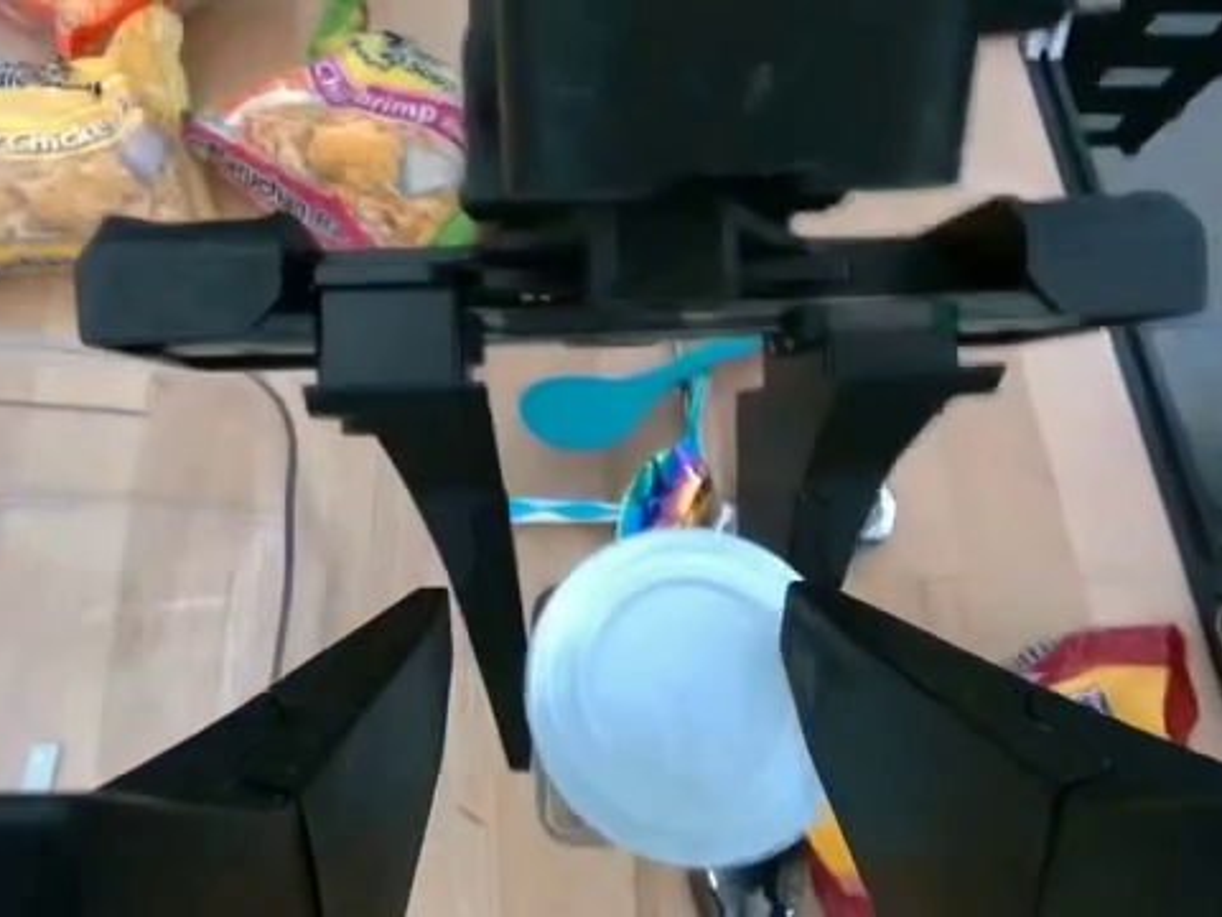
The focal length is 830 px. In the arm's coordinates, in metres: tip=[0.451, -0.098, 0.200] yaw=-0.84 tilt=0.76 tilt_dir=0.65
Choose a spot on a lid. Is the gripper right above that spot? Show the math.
Lid: pixel (670, 689)
Spot straight below the gripper: (611, 610)
Error right in the picture ≈ 0.007 m
Error up in the picture ≈ -0.010 m
Picture right, in the arm's axes = (cos(yaw), sin(yaw)) = (cos(-0.84), sin(-0.84)) = (0.667, -0.745)
Picture up, in the arm's axes = (-sin(yaw), cos(yaw)) = (0.745, 0.667)
Move = error right × picture right + error up × picture up = 0.007 × (0.667, -0.745) + (-0.010) × (0.745, 0.667) = (-0.003, -0.012) m
New position = tip + move = (0.451, -0.098) + (-0.003, -0.012) = (0.448, -0.110) m
Distance to move = √((-0.003)² + (-0.012)²) = 0.012 m
Lined up (within 0.02 m)? 0.012 < 0.02, so yes
